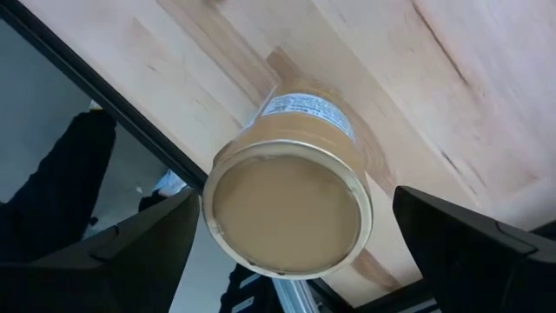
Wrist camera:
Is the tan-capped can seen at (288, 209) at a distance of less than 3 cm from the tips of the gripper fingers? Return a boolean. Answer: True
